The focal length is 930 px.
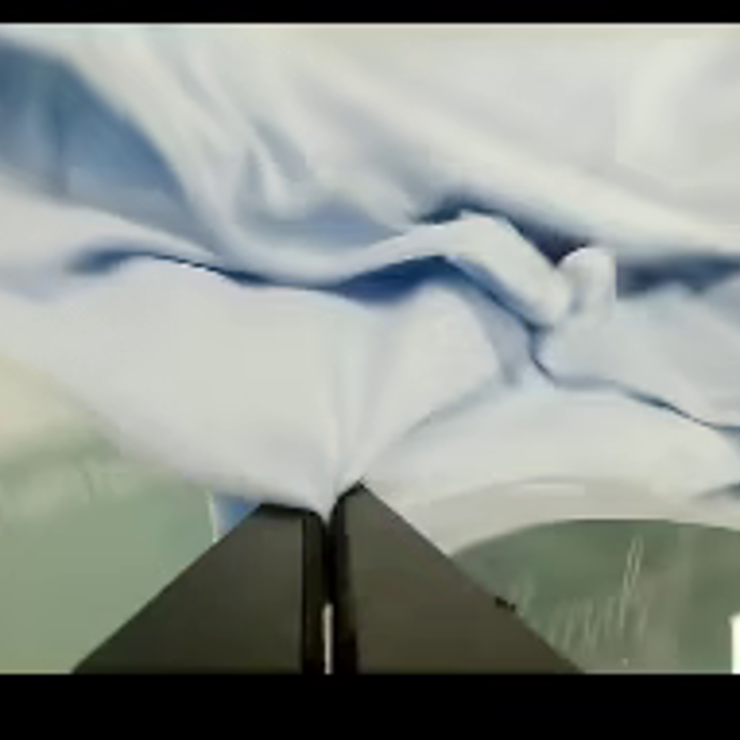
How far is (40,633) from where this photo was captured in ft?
1.163

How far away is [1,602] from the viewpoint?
0.349 metres

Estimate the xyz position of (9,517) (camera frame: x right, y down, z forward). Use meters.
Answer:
(-0.136, 0.056, 0.348)

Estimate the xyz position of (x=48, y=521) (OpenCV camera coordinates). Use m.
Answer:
(-0.123, 0.058, 0.352)

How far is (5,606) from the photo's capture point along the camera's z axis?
0.349 metres

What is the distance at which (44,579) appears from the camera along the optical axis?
35.4 centimetres

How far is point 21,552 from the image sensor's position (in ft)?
1.150

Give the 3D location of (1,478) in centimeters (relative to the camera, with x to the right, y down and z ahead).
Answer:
(-13.8, 4.1, 34.5)

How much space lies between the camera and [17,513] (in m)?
0.349

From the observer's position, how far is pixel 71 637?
0.358m

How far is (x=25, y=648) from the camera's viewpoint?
0.352m

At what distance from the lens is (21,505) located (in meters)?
0.349
